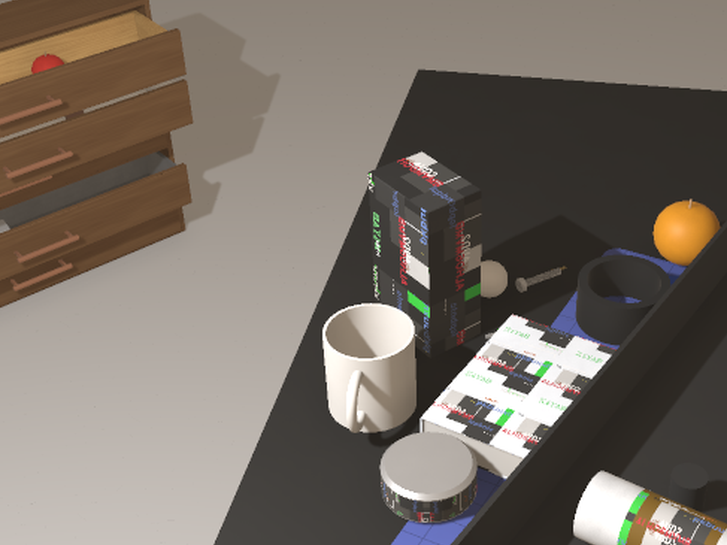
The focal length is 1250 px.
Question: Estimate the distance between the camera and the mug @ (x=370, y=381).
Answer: 1.141 meters

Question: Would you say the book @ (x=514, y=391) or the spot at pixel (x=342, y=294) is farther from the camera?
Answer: the spot at pixel (x=342, y=294)

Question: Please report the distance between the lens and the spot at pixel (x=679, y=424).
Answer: 1.156 meters

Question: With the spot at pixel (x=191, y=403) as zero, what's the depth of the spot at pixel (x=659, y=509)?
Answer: -1.379 meters

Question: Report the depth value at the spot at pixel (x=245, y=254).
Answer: 2.763 meters

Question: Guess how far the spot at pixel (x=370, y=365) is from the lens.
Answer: 1.130 meters

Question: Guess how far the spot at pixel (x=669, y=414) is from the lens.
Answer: 1.168 meters

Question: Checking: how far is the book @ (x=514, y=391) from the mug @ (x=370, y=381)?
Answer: 0.135 meters

